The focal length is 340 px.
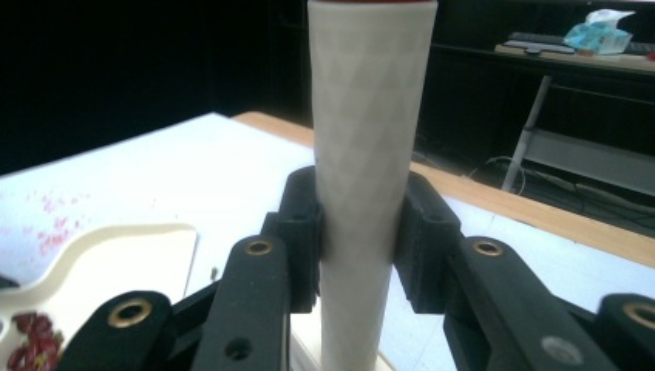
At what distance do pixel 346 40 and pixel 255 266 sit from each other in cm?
4.6

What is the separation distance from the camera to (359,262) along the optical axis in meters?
0.09

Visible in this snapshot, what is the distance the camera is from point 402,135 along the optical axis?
0.238 ft

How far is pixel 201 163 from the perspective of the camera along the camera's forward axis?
46.7 cm

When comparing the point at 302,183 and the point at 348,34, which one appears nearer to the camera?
the point at 348,34

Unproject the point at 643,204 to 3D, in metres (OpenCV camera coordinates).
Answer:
(1.454, 0.090, 1.533)

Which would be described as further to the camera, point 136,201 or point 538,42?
point 538,42

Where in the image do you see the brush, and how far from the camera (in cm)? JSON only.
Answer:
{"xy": [369, 155], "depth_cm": 7.3}

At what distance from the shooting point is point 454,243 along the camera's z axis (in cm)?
7.5

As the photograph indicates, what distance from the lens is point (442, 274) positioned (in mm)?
78

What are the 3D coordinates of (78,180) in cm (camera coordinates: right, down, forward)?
(-31.4, -0.6, 42.1)

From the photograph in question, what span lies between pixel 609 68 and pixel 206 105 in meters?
1.30

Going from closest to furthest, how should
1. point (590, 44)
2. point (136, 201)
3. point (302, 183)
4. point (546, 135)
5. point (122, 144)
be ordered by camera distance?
point (302, 183)
point (136, 201)
point (122, 144)
point (590, 44)
point (546, 135)

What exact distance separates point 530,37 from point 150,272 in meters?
1.37

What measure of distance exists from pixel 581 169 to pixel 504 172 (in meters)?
0.30

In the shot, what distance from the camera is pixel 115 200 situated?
0.39 m

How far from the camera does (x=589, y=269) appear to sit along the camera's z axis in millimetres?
315

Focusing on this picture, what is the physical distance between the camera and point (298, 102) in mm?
1547
